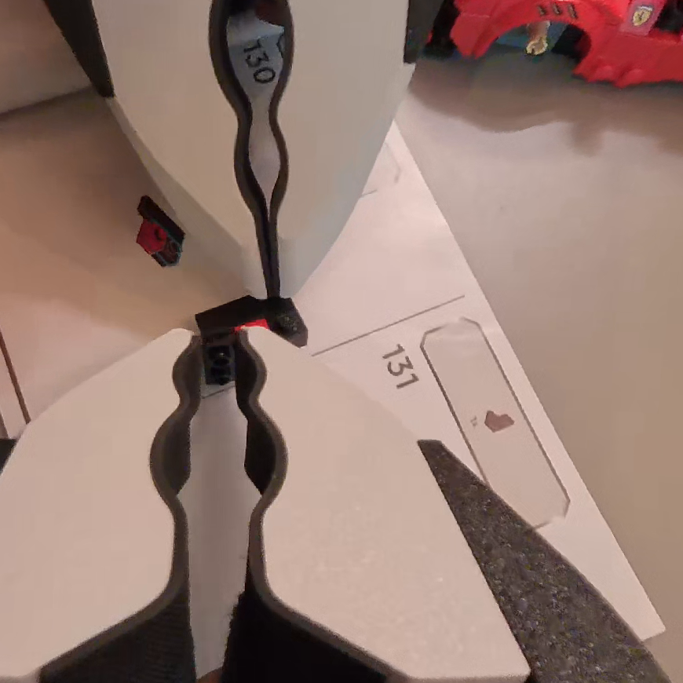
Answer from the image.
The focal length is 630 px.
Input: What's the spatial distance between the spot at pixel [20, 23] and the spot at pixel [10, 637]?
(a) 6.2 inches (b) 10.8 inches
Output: a
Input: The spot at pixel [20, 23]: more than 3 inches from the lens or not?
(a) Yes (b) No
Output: a
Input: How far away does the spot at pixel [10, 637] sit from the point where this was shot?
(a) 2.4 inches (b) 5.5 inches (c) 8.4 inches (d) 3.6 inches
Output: a
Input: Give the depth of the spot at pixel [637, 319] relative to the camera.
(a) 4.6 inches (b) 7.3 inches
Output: b
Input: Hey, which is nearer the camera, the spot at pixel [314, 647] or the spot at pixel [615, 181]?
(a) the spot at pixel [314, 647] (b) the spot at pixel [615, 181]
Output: a
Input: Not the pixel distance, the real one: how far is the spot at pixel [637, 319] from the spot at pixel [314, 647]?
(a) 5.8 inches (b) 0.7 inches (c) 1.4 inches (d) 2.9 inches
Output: a
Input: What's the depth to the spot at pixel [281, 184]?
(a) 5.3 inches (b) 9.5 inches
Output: a
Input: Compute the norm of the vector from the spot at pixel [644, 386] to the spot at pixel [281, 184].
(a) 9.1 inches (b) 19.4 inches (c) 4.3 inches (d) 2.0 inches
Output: c
